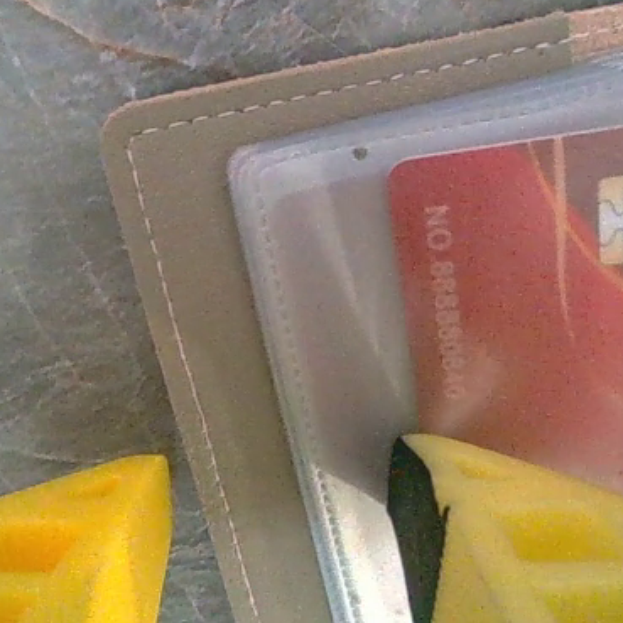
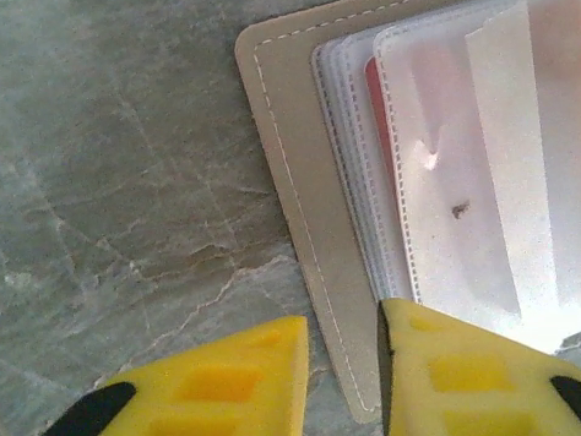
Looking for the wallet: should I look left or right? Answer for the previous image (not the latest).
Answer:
Left.
